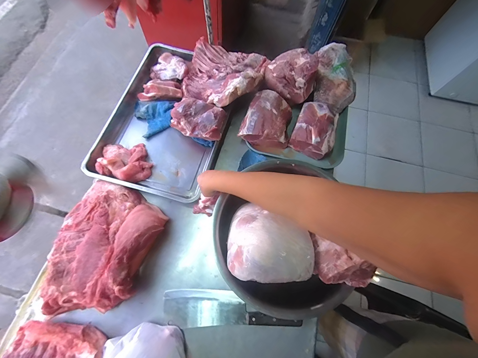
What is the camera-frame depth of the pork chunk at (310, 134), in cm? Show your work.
Edge pixels: (326, 105), (306, 155)
Physical size parallel to the image plane ≈ 18.4 cm
Apparent size = √((326 − 306)² + (155 − 105)²) = 54 px
Focal length ≈ 210 px
Distance from the camera = focal length × physical size ÷ apparent size = 210 × 18.4 ÷ 54 = 71.6 cm
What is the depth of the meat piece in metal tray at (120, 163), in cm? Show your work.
Edge pixels: (95, 165), (153, 165)
Physical size parallel to the image plane ≈ 19.2 cm
Apparent size = 153 − 95 = 58 px
Distance from the camera = focal length × physical size ÷ apparent size = 210 × 19.2 ÷ 58 = 69.5 cm
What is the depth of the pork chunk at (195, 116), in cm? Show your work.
Edge pixels: (170, 112), (223, 125)
Physical size parallel to the image plane ≈ 17.7 cm
Apparent size = √((223 − 170)² + (125 − 112)²) = 55 px
Distance from the camera = focal length × physical size ÷ apparent size = 210 × 17.7 ÷ 55 = 67.6 cm
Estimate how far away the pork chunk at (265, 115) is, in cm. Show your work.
Edge pixels: (265, 89), (265, 147)
Physical size parallel to the image plane ≈ 19.8 cm
Apparent size = 147 − 89 = 58 px
Distance from the camera = focal length × physical size ÷ apparent size = 210 × 19.8 ÷ 58 = 71.7 cm
